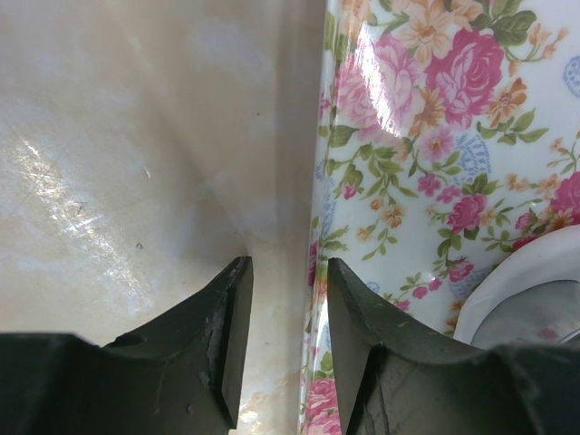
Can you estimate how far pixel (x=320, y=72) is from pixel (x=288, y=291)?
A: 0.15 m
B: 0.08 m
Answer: B: 0.08 m
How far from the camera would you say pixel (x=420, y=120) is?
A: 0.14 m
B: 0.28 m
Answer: A: 0.14 m
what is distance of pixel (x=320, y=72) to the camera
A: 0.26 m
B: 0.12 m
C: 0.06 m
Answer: B: 0.12 m
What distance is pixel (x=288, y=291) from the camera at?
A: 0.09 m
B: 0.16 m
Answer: B: 0.16 m
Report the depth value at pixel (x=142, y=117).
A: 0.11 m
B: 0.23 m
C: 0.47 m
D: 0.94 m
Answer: A: 0.11 m
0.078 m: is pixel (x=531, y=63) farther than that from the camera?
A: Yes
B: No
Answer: A: Yes
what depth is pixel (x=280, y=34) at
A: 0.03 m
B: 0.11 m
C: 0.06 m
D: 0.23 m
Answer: B: 0.11 m
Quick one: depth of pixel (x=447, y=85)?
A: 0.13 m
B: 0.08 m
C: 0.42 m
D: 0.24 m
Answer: A: 0.13 m
